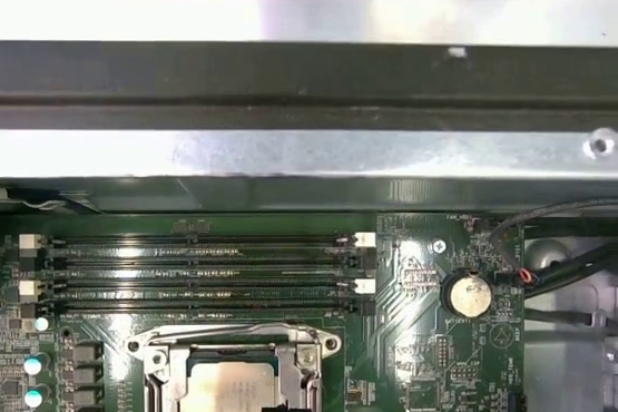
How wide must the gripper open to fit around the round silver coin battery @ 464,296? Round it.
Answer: Approximately 2 centimetres
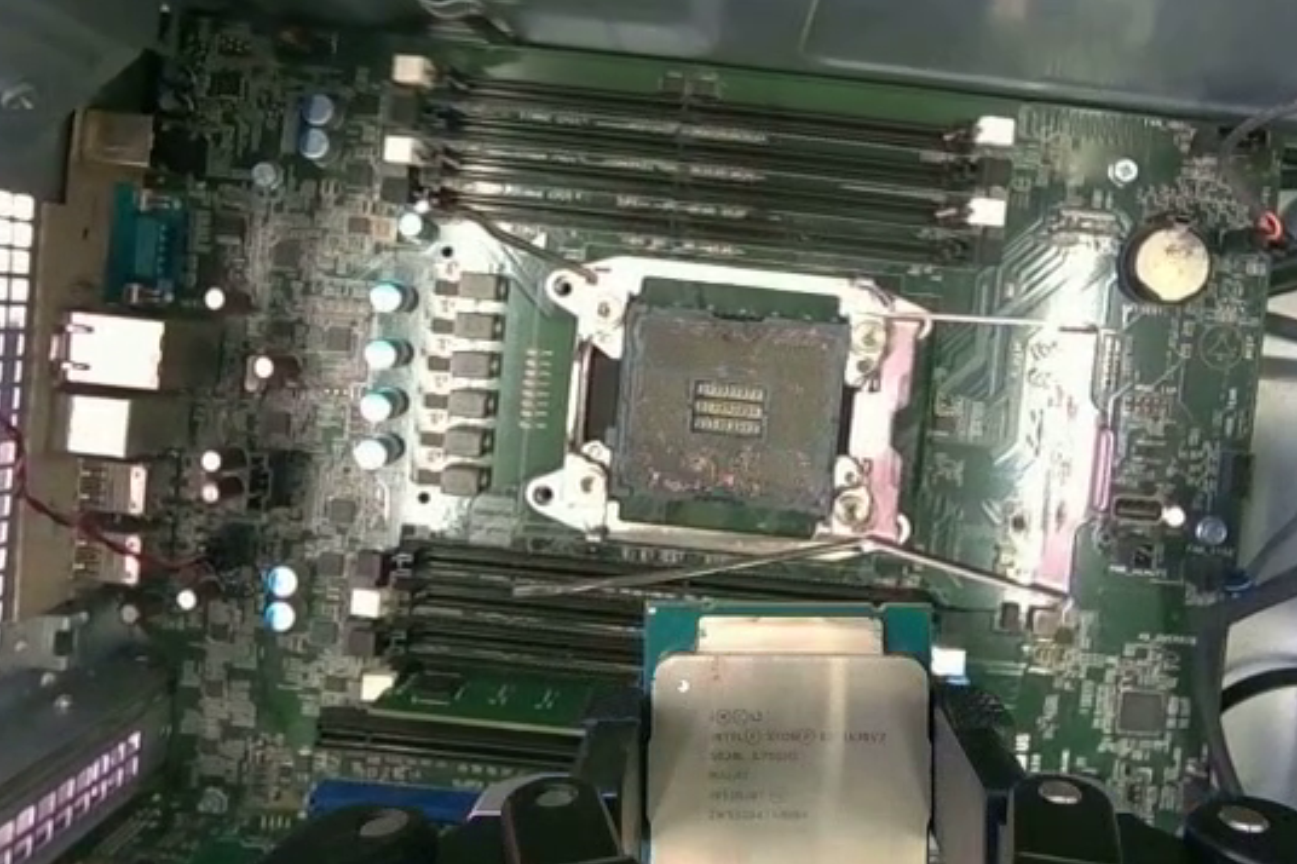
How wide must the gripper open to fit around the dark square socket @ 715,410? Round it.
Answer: Approximately 6 centimetres
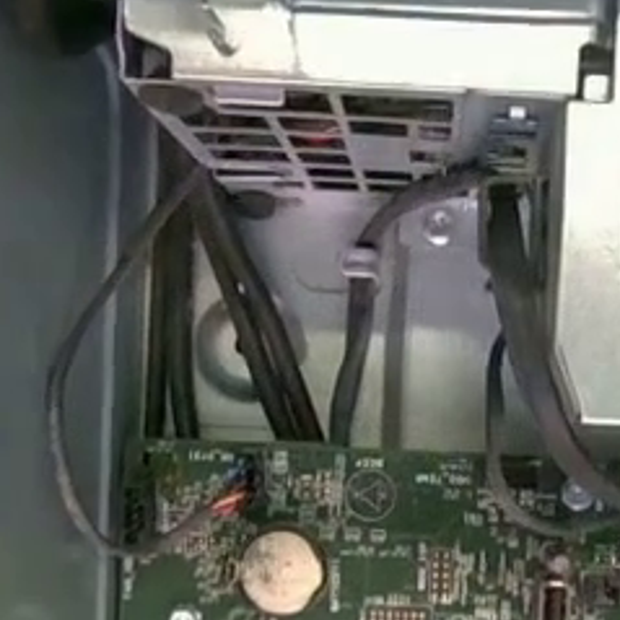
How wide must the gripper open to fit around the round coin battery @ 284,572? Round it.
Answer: Approximately 2 centimetres
